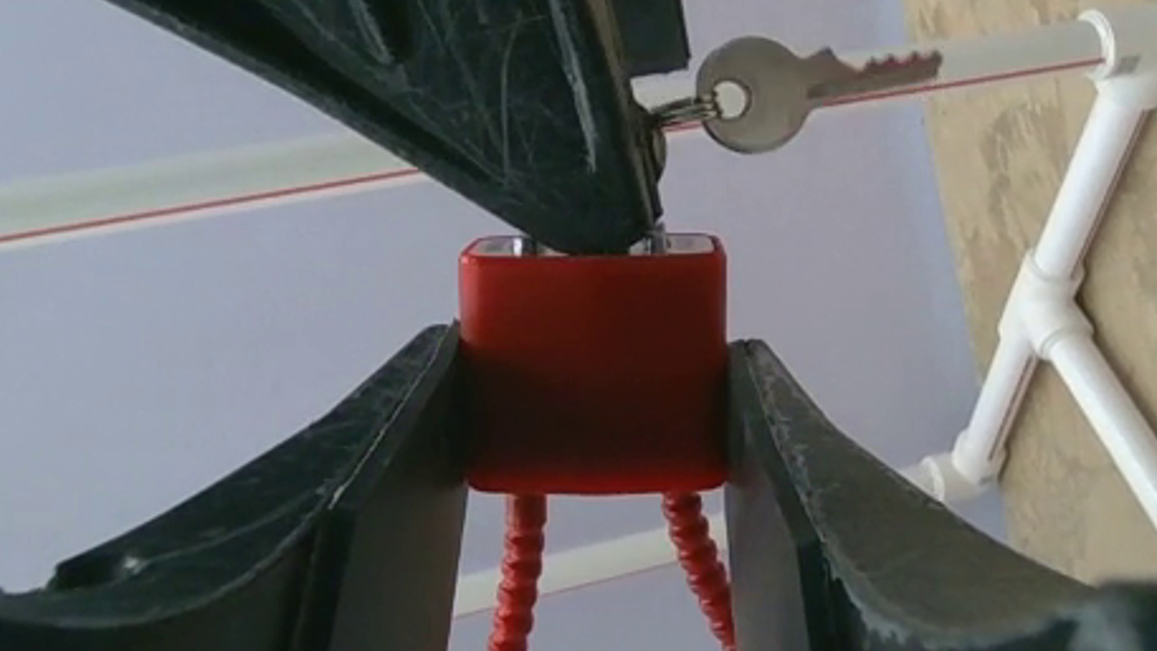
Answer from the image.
With image rows numbered from the top starting at zero, is the row number of the silver key at <763, 84> smaller than that of the red lock at <591, 330>?
yes
Using clock directions with 12 straight ahead, is the silver key at <763, 84> nearer 9 o'clock or 3 o'clock for someone in front of the camera facing it?
9 o'clock
